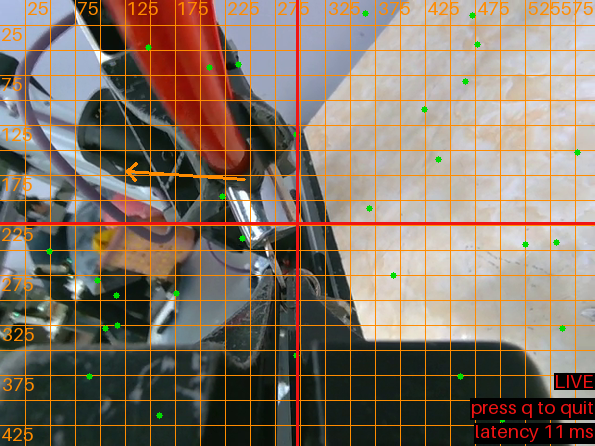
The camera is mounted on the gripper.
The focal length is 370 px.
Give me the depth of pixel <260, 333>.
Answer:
Pixel <260, 333> sits about 83 mm away.
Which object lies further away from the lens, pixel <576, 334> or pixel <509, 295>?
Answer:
My answer is pixel <509, 295>.
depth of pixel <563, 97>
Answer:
It's roughly 280 mm from the lens.
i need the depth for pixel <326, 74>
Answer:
Approximately 681 mm.
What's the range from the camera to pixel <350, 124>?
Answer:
536 mm from the camera.
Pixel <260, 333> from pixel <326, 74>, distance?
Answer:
Looks like 676 mm.
